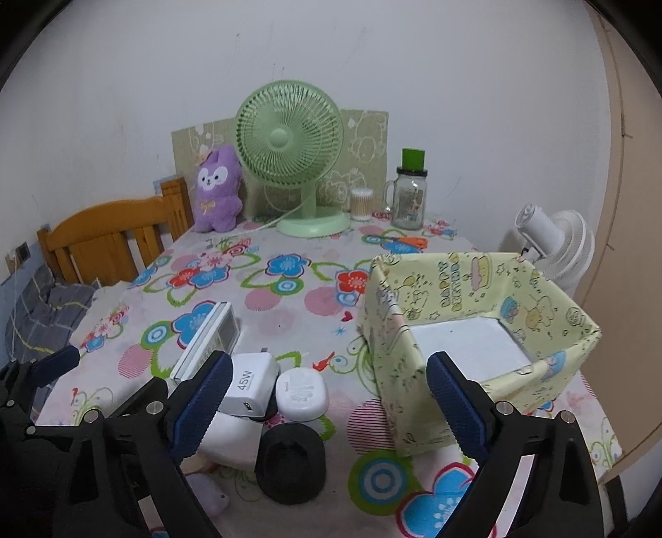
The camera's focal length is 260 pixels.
Is the cotton-swab tub at pixel <361, 203> more remote from the camera than the black round puck at pixel <290, 464>?

yes

Which object has the greater depth, the purple plush at pixel <217, 186> or the white oval case at pixel <302, 393>?

the purple plush

How far back from the lens is the green fan at pixel <290, 141>?

388 millimetres

From where the camera stands, is the yellow paper-covered box at pixel <476, 331> or the green lid at pixel <413, 160> closer?

the yellow paper-covered box

Is the surface at <258, 224> less than 300 millimetres away from where the picture was taken?

no

